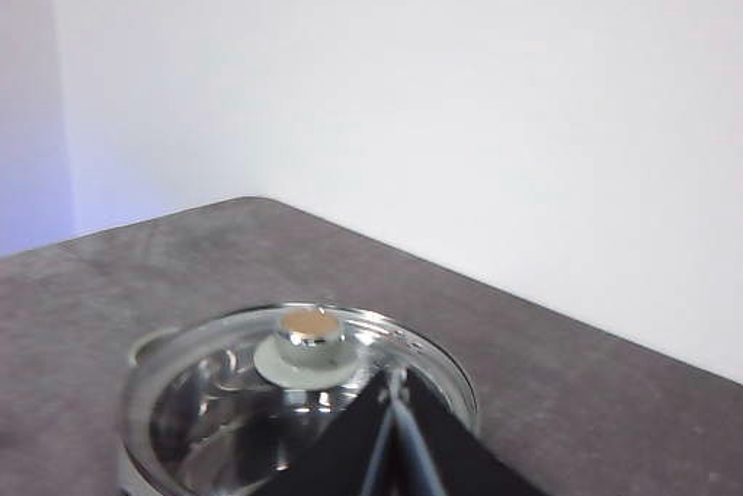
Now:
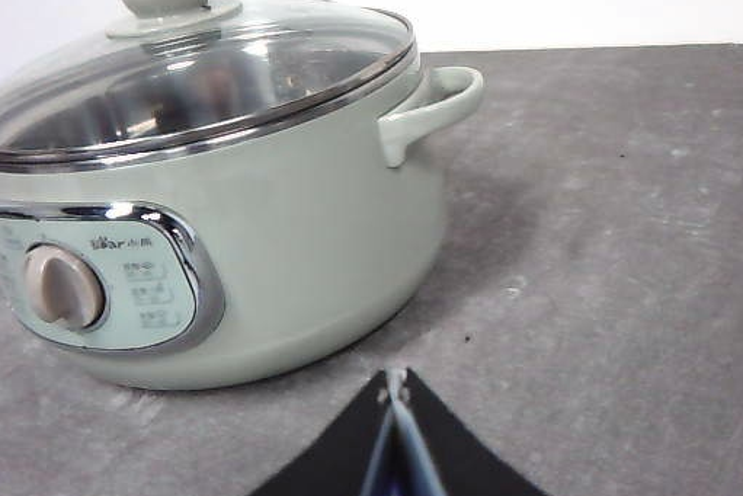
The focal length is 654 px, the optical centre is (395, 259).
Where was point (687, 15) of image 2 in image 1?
[716, 348]
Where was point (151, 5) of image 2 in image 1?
[295, 359]
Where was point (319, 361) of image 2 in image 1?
out of view
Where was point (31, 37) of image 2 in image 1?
[155, 138]
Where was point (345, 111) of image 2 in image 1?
out of view
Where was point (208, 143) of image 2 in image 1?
out of view
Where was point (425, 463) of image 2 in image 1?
on the gripper
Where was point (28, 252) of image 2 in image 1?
out of view
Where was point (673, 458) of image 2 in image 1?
out of view
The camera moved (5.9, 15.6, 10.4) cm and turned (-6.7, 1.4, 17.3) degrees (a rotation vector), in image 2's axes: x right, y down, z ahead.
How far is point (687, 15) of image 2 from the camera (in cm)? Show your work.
In image 1: (716, 348)
Lens distortion: small
Corrected for the turn = (716, 348) rotated by (6.7, -1.4, -17.3) degrees = (697, 176)
Shift in y = 176 − 15 = 161 px
Pixels from centre = 176 − 259 = -83 px
Depth = (focal length × move down − pixels from centre × move ahead) / shift = (654 × 15.6 − (-83) × 10.4) / 161 = (10202.4 − (-863.2)) / 161 = 11065.6 / 161 = 68.7 cm
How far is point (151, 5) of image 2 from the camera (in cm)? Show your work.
In image 1: (295, 359)
Lens distortion: small
Corrected for the turn = (295, 359) rotated by (6.7, -1.4, -17.3) degrees = (303, 310)
Shift in y = 310 − 5 = 305 px
Pixels from centre = 310 − 259 = 51 px
Depth = (focal length × move down − pixels from centre × move ahead) / shift = (654 × 15.6 − 51 × 10.4) / 305 = (10202.4 − 530.4) / 305 = 9672 / 305 = 31.7 cm
